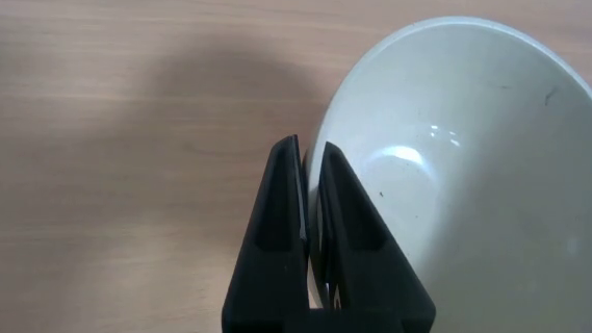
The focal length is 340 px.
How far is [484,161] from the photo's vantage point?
164 mm

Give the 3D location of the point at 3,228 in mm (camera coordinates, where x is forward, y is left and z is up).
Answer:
(148, 133, -28)

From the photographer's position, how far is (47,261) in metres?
0.148

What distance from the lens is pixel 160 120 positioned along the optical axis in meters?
0.191

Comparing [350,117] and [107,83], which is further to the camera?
[107,83]

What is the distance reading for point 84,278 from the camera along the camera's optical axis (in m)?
0.150

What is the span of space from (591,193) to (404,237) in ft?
0.245

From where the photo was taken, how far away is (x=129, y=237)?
0.162m

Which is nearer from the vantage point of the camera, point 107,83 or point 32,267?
point 32,267

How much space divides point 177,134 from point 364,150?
105mm

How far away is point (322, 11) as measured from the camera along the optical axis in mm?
265

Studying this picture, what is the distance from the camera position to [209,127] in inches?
7.80

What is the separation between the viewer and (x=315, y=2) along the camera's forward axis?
0.877ft

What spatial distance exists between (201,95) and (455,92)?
0.454 ft

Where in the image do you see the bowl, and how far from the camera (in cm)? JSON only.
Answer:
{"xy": [469, 182], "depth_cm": 16.7}

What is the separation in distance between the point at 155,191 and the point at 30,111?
0.078m

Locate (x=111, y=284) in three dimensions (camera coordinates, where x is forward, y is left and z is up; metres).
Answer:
(0.152, 0.085, -0.054)
